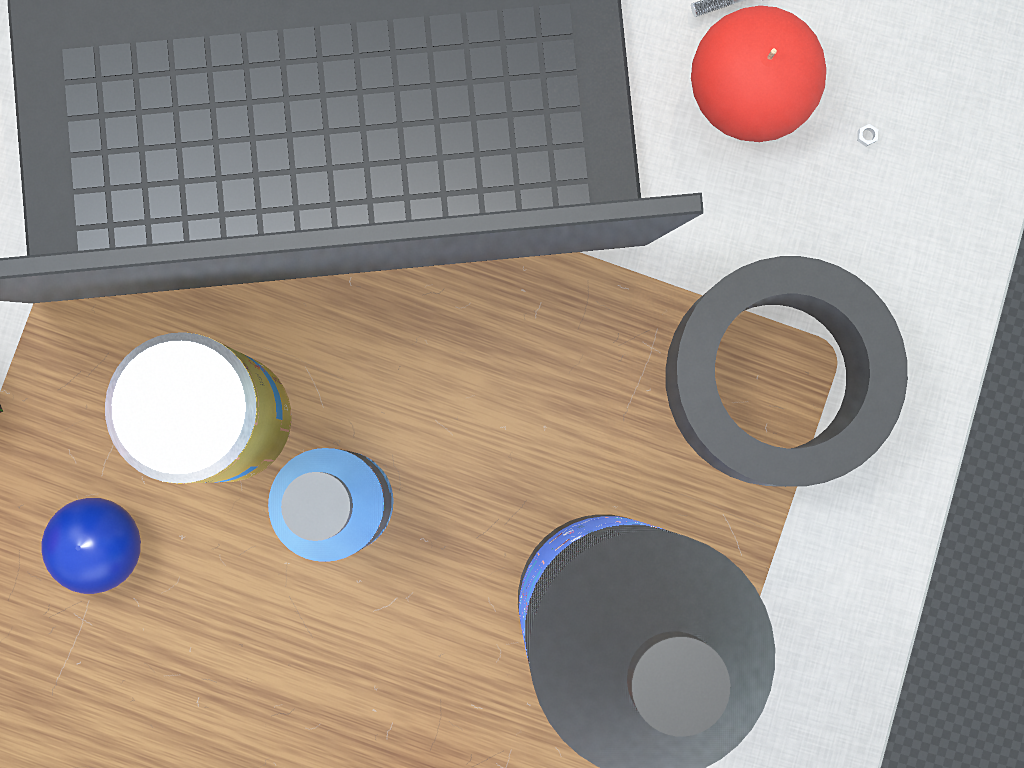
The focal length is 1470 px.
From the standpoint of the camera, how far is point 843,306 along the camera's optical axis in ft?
2.360

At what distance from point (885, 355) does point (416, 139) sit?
0.260 metres

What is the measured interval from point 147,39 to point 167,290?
0.131 meters

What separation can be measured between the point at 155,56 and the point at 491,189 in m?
0.186

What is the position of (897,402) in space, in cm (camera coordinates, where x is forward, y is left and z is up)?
(71.7, -18.8, -0.9)

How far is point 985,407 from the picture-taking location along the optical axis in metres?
1.539

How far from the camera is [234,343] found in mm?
762

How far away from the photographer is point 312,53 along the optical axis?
0.759 metres

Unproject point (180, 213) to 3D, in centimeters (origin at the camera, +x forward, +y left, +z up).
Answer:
(75.3, 17.0, 8.7)

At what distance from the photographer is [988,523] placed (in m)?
1.532

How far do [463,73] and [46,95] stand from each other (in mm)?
215

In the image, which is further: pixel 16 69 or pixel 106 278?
pixel 16 69

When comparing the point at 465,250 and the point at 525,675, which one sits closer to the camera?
the point at 465,250

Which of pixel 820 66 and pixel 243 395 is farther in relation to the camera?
pixel 820 66

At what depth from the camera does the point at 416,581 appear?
756mm

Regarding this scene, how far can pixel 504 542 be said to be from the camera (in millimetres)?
758

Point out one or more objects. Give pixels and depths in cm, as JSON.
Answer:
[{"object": "laptop", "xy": [317, 140], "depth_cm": 75.6}, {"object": "bottle", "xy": [329, 503], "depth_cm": 64.0}]

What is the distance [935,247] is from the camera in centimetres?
77.3
